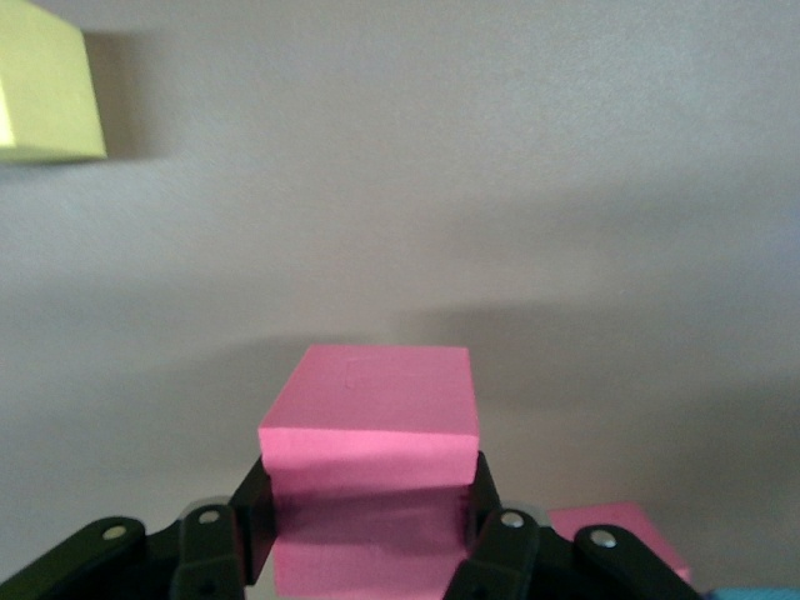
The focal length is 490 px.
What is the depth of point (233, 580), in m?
0.085
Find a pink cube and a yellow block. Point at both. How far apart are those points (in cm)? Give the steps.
Pink cube: at (368, 434), depth ≈ 12.9 cm
Yellow block: at (48, 106), depth ≈ 20.9 cm
Difference across the image ≈ 18.9 cm
Depth difference = 20.9 - 12.9 = 8.0 cm
Distance = √(difference across the image² + depth difference²) = √(18.9² + 8.0²) = 20.5 cm
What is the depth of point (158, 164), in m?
0.252
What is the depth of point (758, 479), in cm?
31.5
